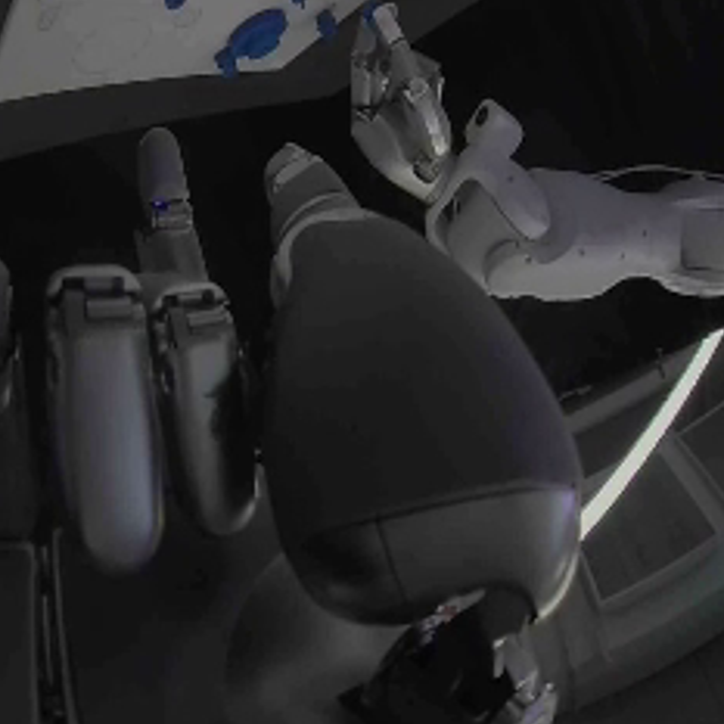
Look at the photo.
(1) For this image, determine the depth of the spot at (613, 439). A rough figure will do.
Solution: 95 inches
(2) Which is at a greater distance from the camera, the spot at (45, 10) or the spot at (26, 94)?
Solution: the spot at (26, 94)
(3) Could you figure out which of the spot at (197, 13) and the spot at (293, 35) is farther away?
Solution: the spot at (293, 35)
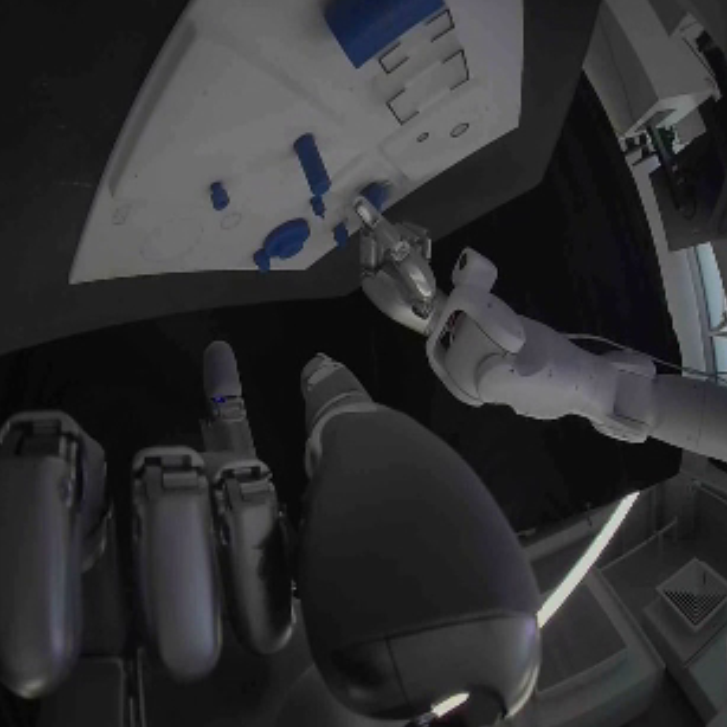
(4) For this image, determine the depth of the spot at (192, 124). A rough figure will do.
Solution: 6 inches
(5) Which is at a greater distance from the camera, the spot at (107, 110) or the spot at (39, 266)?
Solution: the spot at (39, 266)
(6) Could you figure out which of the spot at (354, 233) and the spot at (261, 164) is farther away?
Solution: the spot at (354, 233)
